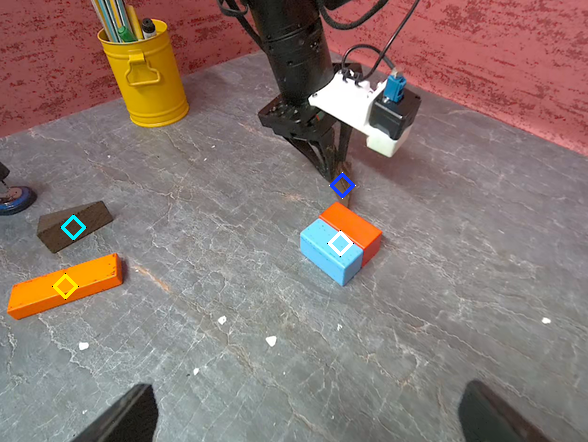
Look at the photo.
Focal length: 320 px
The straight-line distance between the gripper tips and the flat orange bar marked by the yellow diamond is 294 mm.
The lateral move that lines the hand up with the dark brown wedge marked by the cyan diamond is 245 mm left.
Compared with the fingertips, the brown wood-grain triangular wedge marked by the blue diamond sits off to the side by 44 mm right.
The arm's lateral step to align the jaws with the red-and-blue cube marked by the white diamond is 34 mm right.
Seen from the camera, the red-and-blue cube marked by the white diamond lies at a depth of 302 mm.
